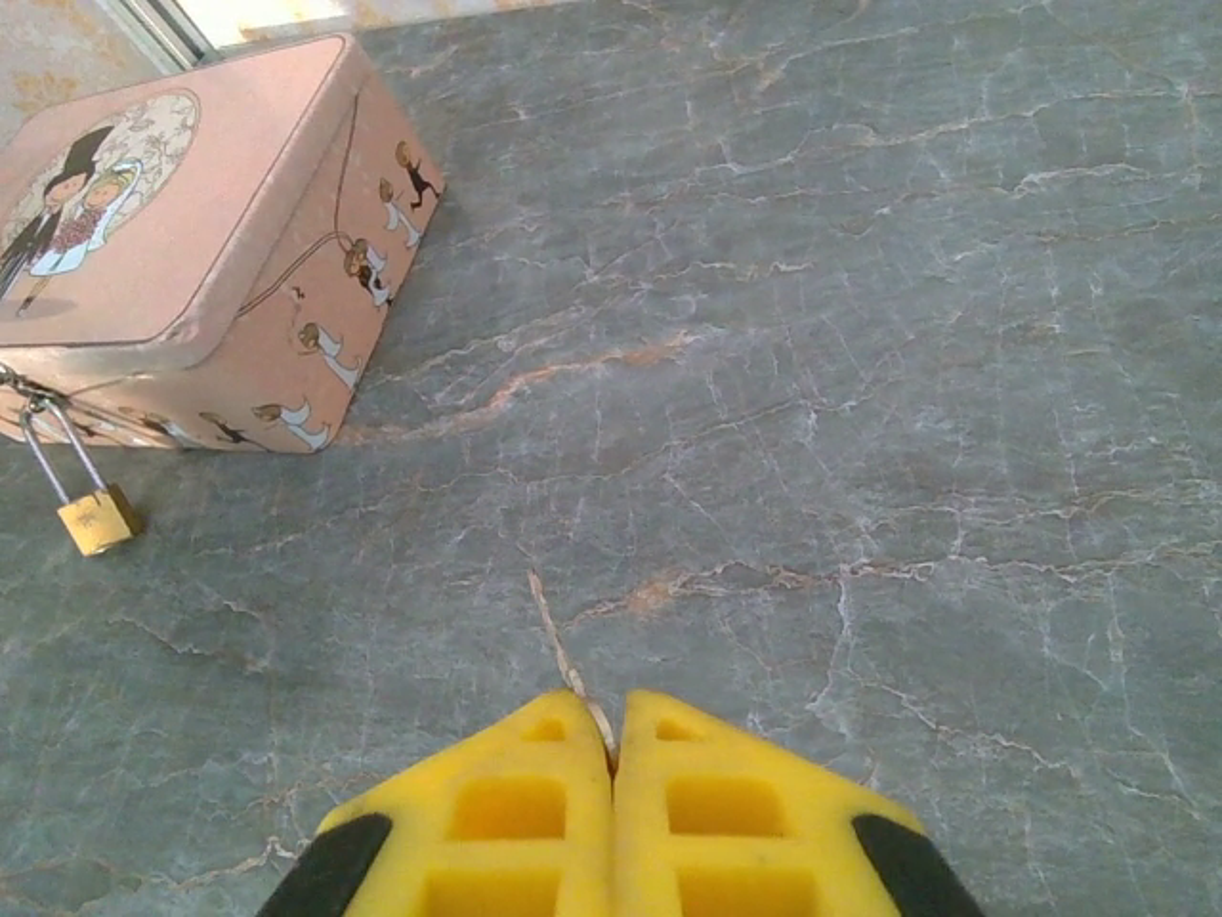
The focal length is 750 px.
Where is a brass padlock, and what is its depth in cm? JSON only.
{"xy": [100, 520], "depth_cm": 33.6}
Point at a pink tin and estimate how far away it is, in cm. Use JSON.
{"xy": [214, 224], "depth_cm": 29.1}
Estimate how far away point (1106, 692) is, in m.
0.19
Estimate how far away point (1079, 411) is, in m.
0.23
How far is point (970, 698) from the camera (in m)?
0.20
